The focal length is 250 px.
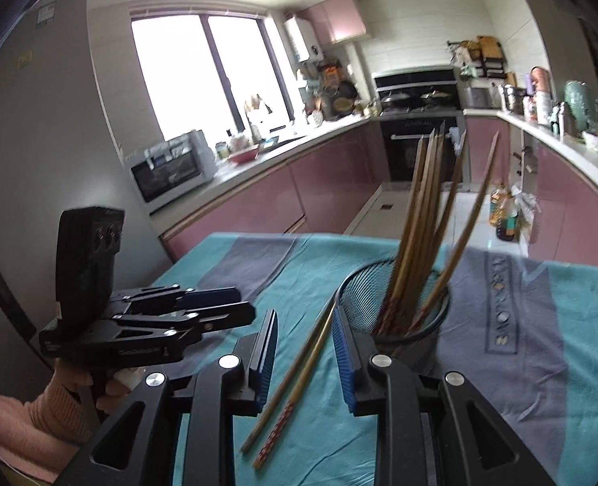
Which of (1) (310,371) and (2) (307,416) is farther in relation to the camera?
(1) (310,371)

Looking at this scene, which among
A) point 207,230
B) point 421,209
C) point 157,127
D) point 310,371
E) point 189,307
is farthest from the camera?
point 157,127

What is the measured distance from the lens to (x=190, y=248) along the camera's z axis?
0.785 meters

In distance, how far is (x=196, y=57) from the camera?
132.4 centimetres

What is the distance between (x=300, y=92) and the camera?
210.2 cm

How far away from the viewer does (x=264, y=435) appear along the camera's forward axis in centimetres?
17.5

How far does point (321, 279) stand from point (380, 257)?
0.308 feet

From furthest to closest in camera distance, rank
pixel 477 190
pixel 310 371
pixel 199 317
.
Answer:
pixel 477 190, pixel 310 371, pixel 199 317

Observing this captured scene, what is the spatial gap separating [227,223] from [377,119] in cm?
189.8

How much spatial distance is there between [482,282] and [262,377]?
29.1cm

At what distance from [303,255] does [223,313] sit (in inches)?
10.79

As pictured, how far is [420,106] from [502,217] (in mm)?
1353

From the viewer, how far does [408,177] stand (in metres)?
2.222

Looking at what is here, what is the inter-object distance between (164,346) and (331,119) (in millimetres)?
2719

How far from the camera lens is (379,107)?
7.405 feet

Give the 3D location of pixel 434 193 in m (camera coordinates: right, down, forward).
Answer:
(0.100, -0.038, 0.161)

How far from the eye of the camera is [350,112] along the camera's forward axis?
246.5 cm

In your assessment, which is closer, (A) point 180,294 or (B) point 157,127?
(A) point 180,294

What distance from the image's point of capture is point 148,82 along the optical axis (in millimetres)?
1079

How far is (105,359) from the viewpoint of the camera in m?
0.094

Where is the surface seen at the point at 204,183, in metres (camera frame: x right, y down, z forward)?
(-0.417, -0.267, 1.005)

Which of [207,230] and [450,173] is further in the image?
[450,173]

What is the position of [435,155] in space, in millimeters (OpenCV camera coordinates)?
(105, -69, 160)
